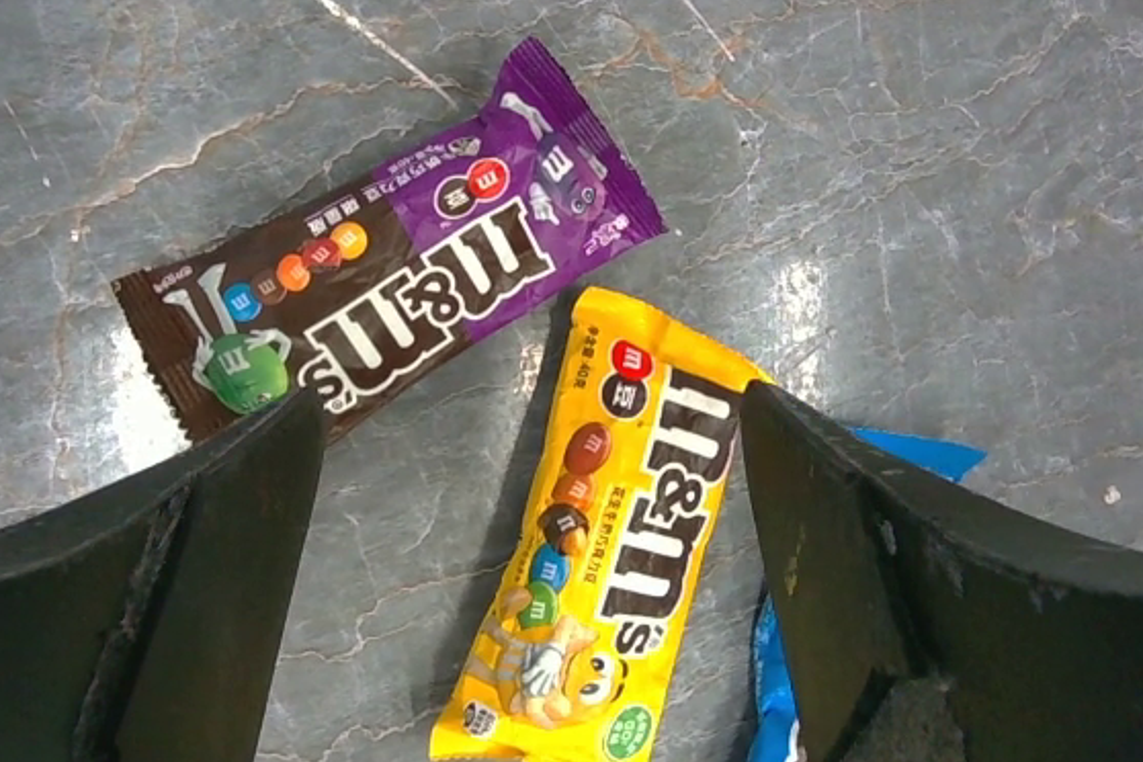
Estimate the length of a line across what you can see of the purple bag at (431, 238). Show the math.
Real span ≈ 12.7 cm
Edges: (167, 394), (608, 135)
Span in pixels = √((608 − 167)² + (394 − 135)²) = 511 px
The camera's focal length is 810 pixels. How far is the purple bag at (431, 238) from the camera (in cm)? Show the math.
Distance from the camera = focal length × real span ÷ span in pixels = 810 × 12.7 ÷ 511 = 20.1 cm
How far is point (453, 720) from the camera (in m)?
0.209
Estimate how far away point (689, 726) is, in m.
0.244
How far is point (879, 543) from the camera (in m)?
0.088
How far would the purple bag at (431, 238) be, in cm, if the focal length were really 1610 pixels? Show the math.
Distance from the camera = focal length × real span ÷ span in pixels = 1610 × 12.7 ÷ 511 = 40.0 cm
